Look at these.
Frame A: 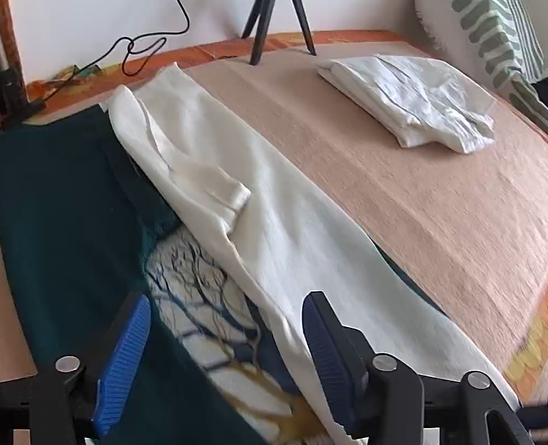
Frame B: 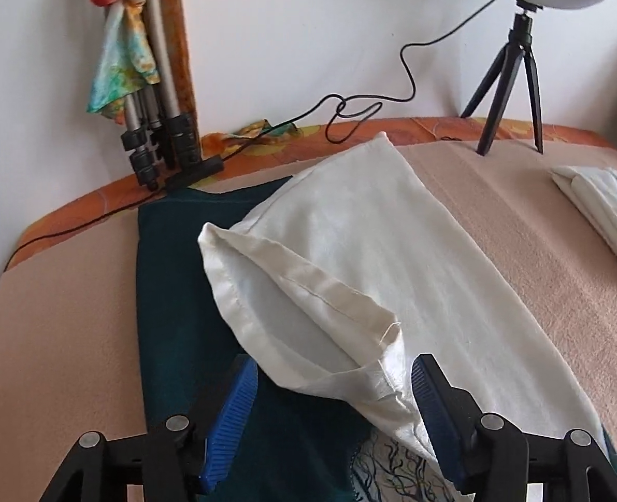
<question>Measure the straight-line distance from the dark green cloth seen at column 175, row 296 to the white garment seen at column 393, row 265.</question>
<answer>approx. 15.6cm</answer>
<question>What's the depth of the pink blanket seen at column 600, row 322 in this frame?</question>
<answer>approx. 16.8cm</answer>
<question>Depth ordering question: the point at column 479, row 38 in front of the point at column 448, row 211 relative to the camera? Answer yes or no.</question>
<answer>no</answer>
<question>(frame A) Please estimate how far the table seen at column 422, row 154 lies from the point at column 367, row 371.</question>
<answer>approx. 34.7cm</answer>
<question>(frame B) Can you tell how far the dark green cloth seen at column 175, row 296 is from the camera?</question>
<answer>approx. 21.2cm</answer>
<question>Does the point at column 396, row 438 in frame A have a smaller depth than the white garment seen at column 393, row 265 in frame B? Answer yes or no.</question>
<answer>yes</answer>
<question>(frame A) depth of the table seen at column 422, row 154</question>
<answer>approx. 36.8cm</answer>
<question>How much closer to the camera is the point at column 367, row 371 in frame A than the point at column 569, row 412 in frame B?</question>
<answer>4.5cm</answer>
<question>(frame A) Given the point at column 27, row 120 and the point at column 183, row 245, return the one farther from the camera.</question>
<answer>the point at column 27, row 120</answer>
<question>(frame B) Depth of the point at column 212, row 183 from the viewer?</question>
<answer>approx. 32.4cm</answer>
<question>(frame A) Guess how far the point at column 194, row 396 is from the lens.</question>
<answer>approx. 17.4cm</answer>
